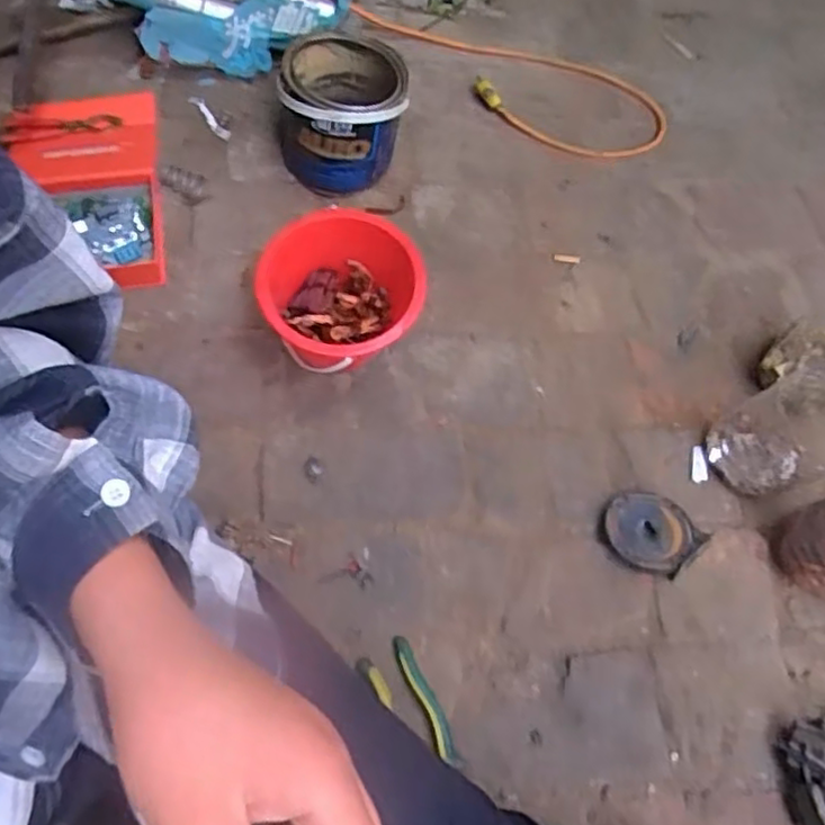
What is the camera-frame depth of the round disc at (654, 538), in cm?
77.5
